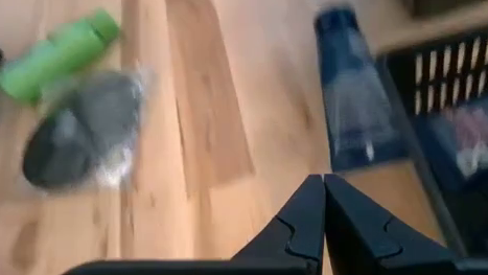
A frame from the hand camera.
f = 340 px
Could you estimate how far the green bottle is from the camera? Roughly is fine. 270 millimeters.
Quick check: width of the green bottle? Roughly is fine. 32 millimeters.
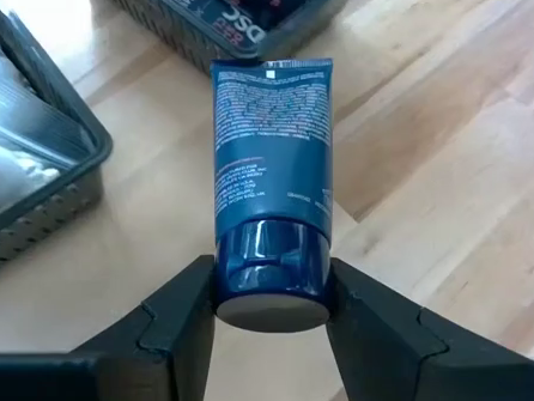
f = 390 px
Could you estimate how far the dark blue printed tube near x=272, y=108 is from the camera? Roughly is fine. 102 millimeters.
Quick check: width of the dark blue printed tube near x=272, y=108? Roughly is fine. 30 millimeters.
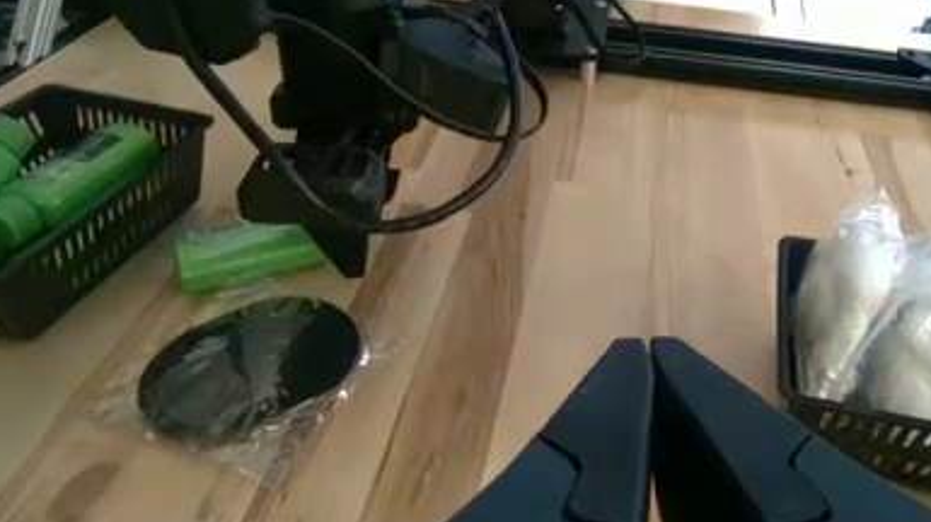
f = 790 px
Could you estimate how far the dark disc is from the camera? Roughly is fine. 365 millimeters.
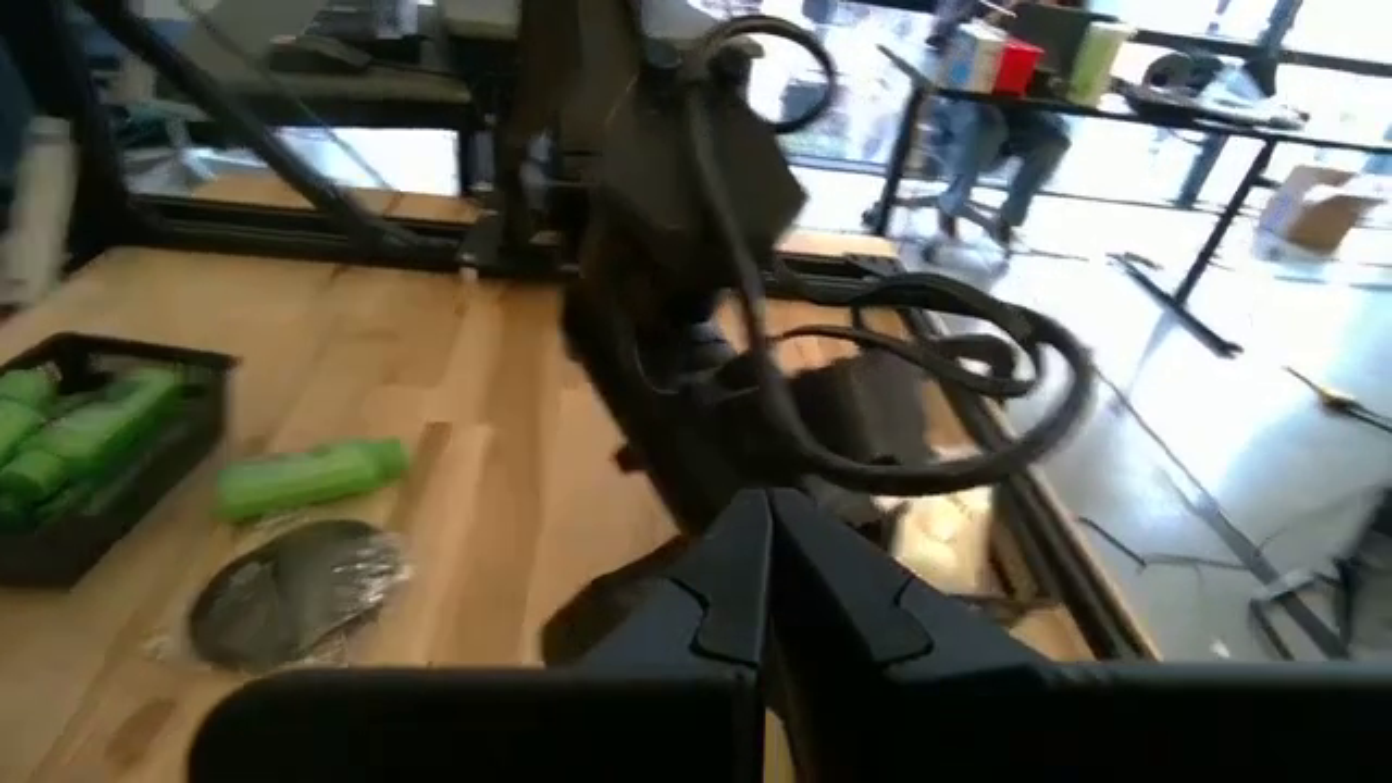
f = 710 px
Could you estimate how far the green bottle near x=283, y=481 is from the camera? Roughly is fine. 395 millimeters.
